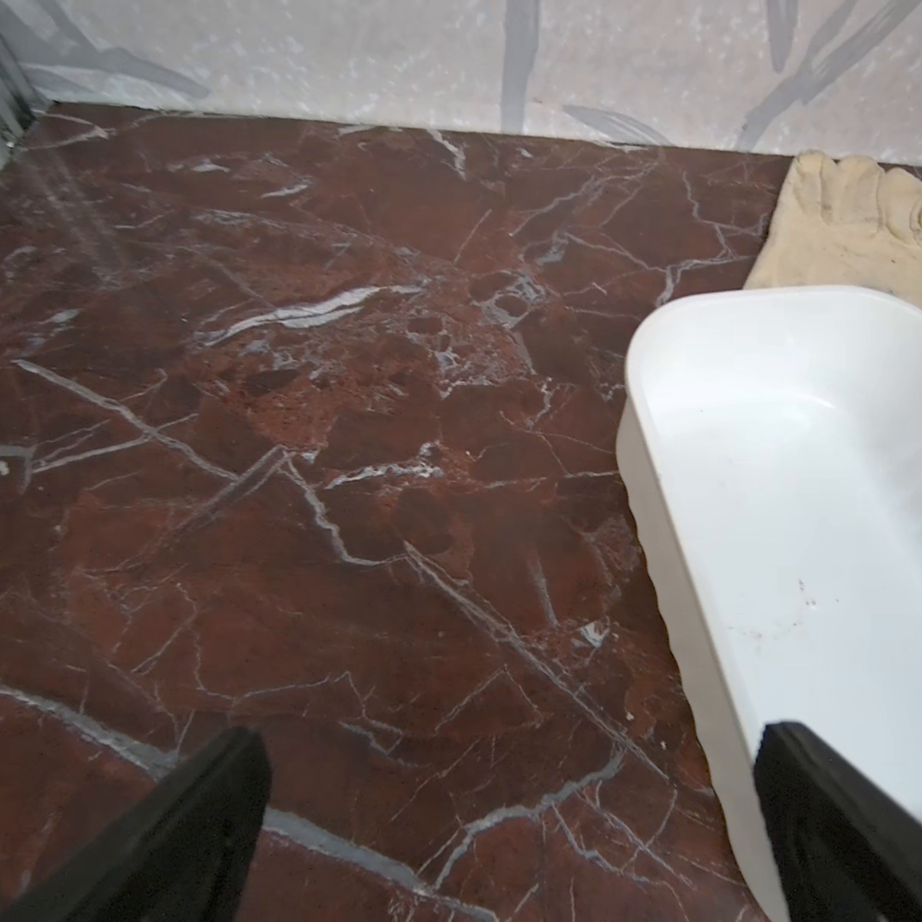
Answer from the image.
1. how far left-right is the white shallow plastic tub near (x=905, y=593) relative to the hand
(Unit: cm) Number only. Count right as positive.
+18.2
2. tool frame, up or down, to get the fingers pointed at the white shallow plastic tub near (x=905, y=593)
down
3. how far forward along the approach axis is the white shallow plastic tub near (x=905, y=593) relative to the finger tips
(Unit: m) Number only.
0.123
